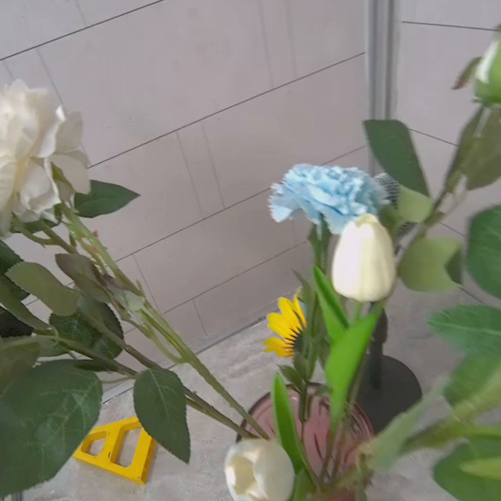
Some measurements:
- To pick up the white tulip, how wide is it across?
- ~33 mm
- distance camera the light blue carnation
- ~224 mm
